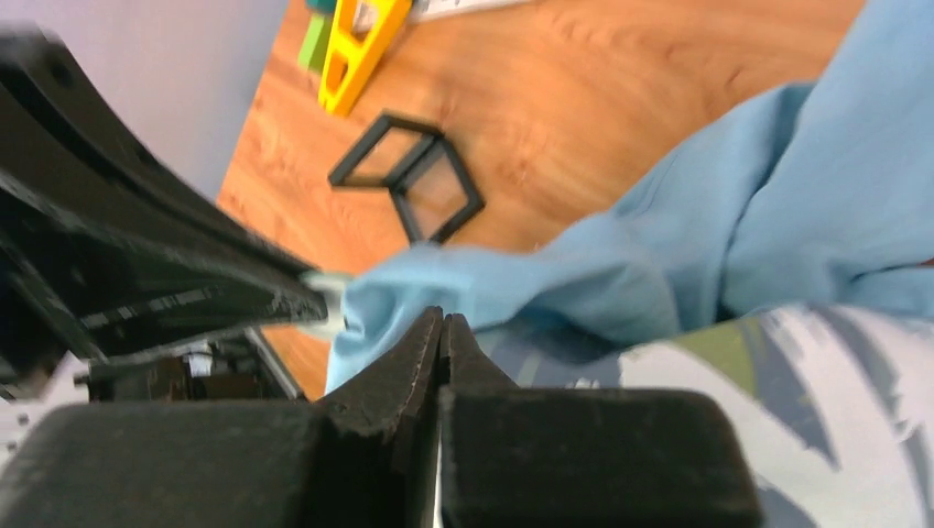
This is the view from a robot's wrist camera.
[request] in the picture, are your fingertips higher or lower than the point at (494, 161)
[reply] Lower
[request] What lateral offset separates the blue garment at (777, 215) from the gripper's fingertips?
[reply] Right by 0.13 metres
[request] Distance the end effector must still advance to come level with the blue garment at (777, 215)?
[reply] 0.05 metres
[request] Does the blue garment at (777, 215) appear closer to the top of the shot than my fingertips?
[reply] Yes
